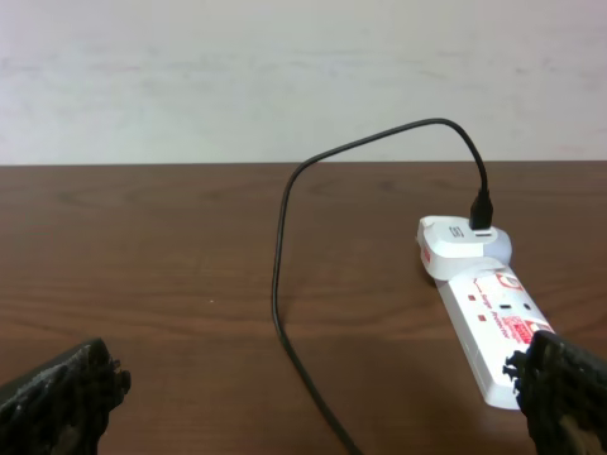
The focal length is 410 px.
<question>Is the spot at (548, 205) out past 24 cm from the camera? Return a boolean.</question>
<answer>true</answer>
<question>What is the distance between the camera and the socket at (484, 297)? Reply in plain English.</question>
<answer>31.5 cm or so.</answer>
<question>Could you estimate how far the spot at (4, 58) is from the camera? Reply in plain English.</question>
<answer>About 54.6 cm from the camera.</answer>
<question>Depth estimate for the pale wall at (287, 76), please. Reply in plain English.</question>
<answer>The pale wall at (287, 76) sits about 55.4 cm away.</answer>
<question>Checking: how far is the spot at (438, 220) from my camera right now? Reply in plain English.</question>
<answer>About 35.4 cm.</answer>
